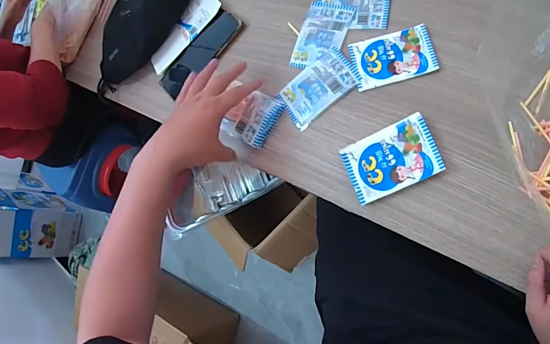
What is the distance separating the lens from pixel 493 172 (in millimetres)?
367

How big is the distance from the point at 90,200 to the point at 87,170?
0.098 m

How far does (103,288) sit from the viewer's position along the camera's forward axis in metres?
0.350

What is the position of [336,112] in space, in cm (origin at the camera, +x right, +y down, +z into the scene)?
(7.5, -7.5, 46.4)

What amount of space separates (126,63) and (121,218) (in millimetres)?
358

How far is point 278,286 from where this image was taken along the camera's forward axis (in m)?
1.103

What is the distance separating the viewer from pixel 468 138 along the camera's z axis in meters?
0.387

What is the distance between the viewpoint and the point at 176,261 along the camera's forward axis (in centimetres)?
124.7

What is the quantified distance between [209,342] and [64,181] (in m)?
0.689

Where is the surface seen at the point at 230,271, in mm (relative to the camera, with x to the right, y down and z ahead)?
(-148, 317, 1181)

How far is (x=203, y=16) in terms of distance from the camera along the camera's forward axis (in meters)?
0.585

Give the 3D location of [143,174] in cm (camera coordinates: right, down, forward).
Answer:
(-14.0, 0.0, 38.1)

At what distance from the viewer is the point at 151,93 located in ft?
2.009

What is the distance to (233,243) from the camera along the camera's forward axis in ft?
3.021

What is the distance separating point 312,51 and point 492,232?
0.323m

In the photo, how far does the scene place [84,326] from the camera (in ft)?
1.113
